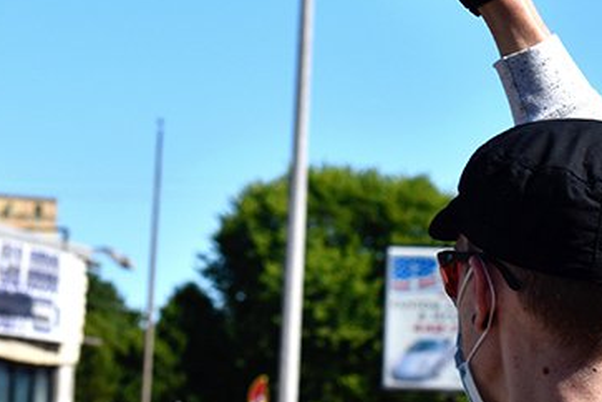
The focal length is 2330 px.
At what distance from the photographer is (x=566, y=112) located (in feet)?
10.2

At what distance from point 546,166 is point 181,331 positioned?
75180mm

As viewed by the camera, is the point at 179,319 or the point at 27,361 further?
the point at 179,319

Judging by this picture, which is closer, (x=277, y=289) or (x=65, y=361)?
(x=65, y=361)

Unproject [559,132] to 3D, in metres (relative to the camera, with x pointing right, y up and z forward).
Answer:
(0.29, 0.08, 2.60)

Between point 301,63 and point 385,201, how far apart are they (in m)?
52.6

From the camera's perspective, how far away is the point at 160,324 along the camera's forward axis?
3143 inches

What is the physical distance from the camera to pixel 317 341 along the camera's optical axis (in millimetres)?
71211

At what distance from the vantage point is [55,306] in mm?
30437

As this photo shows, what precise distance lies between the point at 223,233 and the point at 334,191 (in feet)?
13.6

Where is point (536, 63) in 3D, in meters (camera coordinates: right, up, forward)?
(0.32, 0.19, 3.16)

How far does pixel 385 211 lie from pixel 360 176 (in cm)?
228

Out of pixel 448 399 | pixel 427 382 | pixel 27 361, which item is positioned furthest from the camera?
pixel 448 399

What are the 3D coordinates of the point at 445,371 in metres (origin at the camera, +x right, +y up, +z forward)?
(2.93, -3.45, 47.33)

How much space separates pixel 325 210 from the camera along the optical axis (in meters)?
77.0

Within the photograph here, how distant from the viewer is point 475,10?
125 inches

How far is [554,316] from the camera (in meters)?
2.53

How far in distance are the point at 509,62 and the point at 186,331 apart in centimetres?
7417

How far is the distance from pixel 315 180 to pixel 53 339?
4741 centimetres

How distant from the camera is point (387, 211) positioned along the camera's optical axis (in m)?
76.7

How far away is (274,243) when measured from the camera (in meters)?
73.9

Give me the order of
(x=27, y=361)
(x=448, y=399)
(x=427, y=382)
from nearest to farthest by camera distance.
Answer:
(x=27, y=361) → (x=427, y=382) → (x=448, y=399)

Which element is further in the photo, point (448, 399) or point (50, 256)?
point (448, 399)
